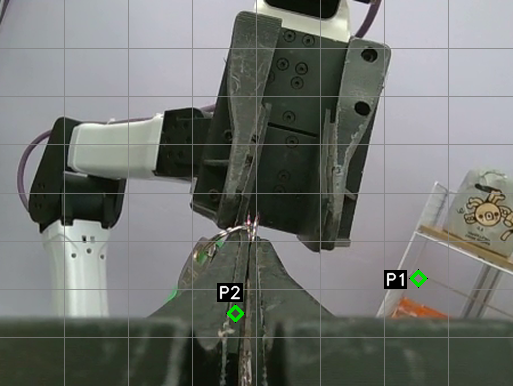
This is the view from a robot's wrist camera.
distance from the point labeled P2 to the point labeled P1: 88.7 cm
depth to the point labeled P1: 89.5 cm
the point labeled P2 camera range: 8.4 cm
